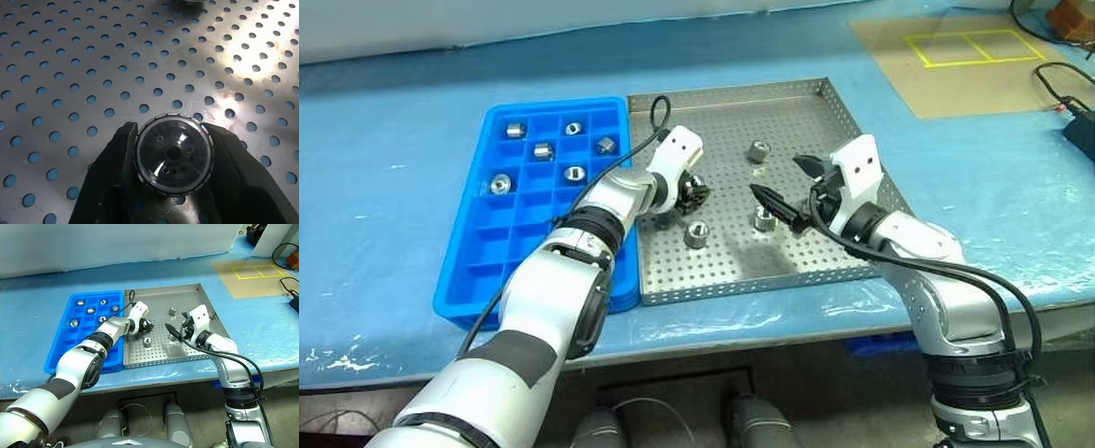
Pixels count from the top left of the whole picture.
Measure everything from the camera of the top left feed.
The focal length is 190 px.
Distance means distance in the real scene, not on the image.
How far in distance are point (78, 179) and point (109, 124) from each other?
35 mm

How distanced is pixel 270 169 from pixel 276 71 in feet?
0.252

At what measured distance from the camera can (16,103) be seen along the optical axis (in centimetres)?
11.8

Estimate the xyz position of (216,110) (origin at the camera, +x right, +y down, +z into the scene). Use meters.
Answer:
(0.044, -0.002, 0.120)

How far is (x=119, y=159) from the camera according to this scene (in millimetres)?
72

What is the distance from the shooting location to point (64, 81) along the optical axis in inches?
4.98

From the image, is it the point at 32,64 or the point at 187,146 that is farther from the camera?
the point at 32,64

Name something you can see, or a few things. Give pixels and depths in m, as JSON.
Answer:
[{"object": "metal roller", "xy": [172, 156], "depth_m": 0.088}]

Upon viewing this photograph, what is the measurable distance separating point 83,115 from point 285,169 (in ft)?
0.415

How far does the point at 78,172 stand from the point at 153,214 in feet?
0.153

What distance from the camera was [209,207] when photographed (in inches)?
3.63

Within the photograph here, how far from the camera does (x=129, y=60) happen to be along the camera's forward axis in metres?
0.136

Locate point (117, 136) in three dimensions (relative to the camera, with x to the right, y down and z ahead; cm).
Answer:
(-1.5, 1.1, 9.0)

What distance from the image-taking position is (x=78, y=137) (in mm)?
110

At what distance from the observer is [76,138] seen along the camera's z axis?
0.110 m

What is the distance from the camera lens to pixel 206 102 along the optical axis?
4.84 inches

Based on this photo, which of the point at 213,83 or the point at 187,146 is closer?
the point at 187,146

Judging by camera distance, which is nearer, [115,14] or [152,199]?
[152,199]
